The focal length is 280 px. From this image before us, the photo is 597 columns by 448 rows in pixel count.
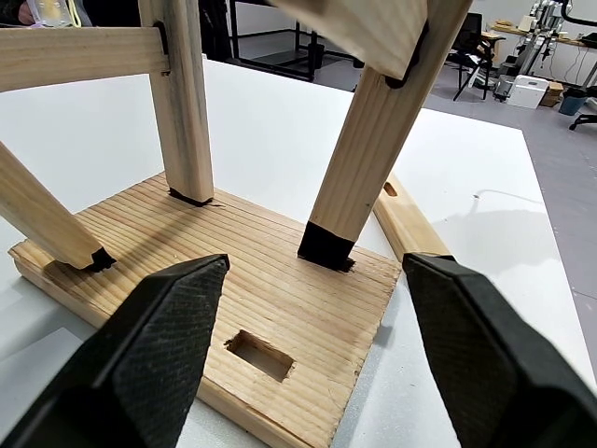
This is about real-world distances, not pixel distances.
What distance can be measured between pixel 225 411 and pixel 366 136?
16.7 cm

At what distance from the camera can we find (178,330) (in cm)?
6.7

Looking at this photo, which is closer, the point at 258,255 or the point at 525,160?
the point at 258,255

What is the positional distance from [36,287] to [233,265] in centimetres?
13.7

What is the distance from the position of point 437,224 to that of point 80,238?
305 mm

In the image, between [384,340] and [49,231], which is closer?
[49,231]

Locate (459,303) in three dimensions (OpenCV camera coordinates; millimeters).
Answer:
(35, 14, 65)

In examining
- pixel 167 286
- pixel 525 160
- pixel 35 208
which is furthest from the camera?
pixel 525 160

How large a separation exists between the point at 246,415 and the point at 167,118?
0.652 ft

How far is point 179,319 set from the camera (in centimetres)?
6.7

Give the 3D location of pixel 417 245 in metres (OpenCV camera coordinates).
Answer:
(0.096, 0.002, 0.248)

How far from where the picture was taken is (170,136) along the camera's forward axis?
211 mm

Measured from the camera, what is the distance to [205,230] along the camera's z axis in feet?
0.732

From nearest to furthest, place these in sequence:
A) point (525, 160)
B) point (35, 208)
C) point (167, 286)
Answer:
point (167, 286), point (35, 208), point (525, 160)

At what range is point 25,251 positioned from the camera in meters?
0.181

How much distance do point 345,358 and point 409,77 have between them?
5.94 inches

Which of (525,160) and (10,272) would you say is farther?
(525,160)

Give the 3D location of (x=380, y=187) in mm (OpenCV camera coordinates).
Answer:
(44, -33, 170)

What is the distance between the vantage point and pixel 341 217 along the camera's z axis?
188mm

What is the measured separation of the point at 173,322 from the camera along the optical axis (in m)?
0.065

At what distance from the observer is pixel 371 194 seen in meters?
0.174

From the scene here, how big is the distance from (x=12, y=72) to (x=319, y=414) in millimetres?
209

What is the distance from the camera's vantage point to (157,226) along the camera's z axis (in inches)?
8.60
